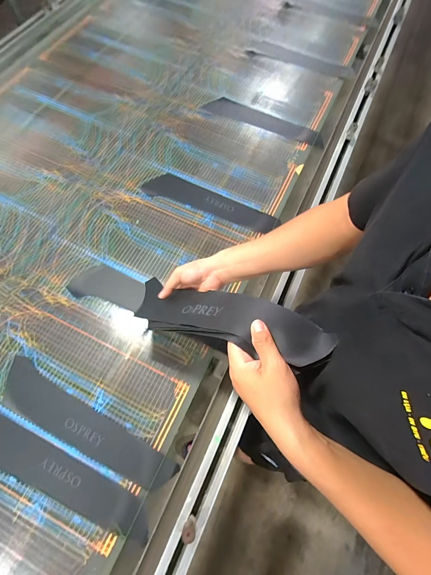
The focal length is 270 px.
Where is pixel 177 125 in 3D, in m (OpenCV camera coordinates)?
(-0.130, -0.560, 0.940)

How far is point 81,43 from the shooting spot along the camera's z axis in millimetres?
1085

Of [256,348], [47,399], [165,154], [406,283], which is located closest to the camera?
[406,283]

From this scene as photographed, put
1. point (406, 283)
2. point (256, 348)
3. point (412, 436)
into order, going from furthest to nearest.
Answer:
point (256, 348) > point (406, 283) > point (412, 436)

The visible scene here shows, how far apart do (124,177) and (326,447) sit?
2.766 feet

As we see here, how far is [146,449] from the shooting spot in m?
0.571

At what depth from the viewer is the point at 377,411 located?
0.821 ft

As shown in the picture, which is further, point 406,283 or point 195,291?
point 195,291

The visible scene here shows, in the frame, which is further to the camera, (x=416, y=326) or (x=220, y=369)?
(x=220, y=369)

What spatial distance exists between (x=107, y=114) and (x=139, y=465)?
1061 millimetres

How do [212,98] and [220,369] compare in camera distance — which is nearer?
[220,369]

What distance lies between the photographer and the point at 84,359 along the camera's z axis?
634 millimetres

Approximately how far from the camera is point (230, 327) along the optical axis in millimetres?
377

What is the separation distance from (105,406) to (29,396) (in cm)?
16.9

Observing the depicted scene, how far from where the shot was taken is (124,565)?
49.8 cm

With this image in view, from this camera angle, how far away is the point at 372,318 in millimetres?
273

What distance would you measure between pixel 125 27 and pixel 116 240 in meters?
1.076

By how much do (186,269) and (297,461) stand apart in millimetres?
340

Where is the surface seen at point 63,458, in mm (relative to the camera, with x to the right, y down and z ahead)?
(-311, 351, 558)

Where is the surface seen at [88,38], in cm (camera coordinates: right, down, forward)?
(-51.1, -99.9, 109.3)

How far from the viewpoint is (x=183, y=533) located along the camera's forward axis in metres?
0.487

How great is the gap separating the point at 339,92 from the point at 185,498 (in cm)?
141.3

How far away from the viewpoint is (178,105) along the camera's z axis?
0.984 m
